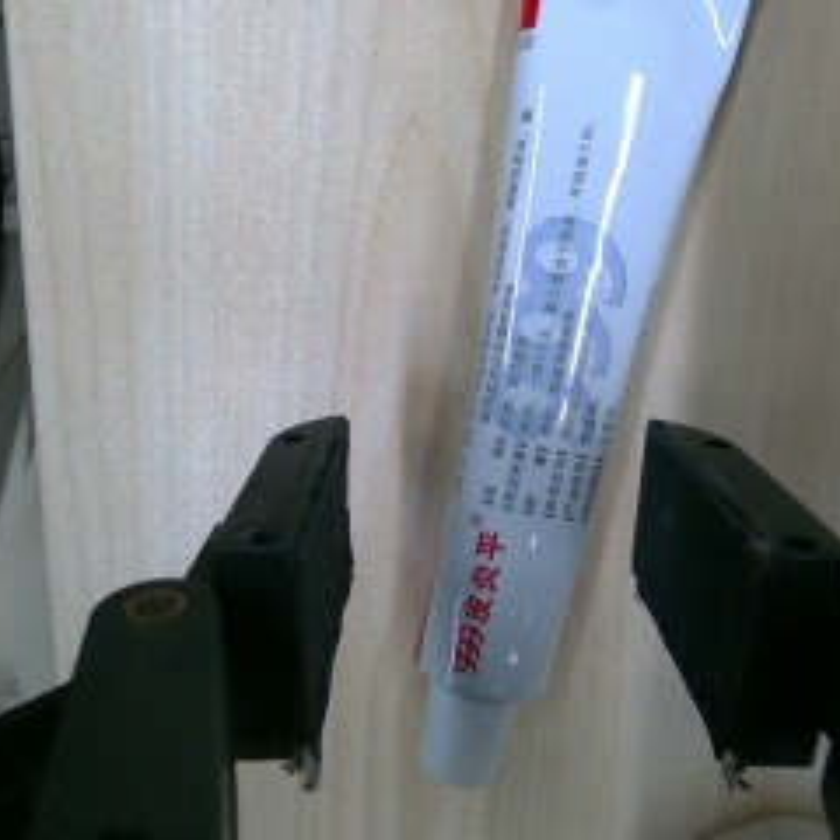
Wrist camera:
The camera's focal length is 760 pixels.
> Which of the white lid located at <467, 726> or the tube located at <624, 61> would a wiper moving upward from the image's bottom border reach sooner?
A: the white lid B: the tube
A
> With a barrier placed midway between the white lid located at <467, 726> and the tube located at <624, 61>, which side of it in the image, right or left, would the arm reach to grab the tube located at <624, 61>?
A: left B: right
B
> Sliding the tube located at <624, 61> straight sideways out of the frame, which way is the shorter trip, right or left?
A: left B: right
B
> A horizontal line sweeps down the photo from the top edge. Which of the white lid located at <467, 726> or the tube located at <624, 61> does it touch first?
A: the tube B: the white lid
A
